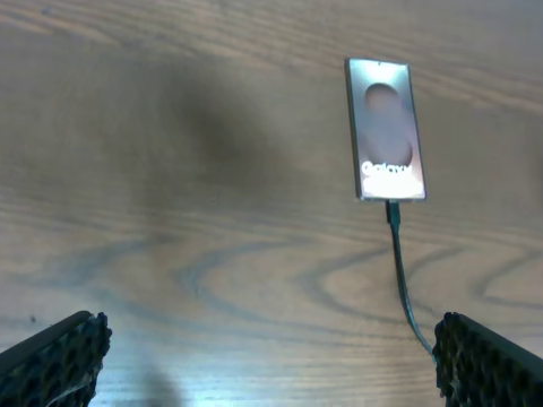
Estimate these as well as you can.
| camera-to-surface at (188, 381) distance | 29.6 cm |
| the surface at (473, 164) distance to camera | 43.0 cm |
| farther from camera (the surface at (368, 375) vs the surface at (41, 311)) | The surface at (368, 375) |
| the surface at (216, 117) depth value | 35.4 cm |
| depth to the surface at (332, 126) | 38.8 cm |
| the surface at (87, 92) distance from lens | 32.6 cm |
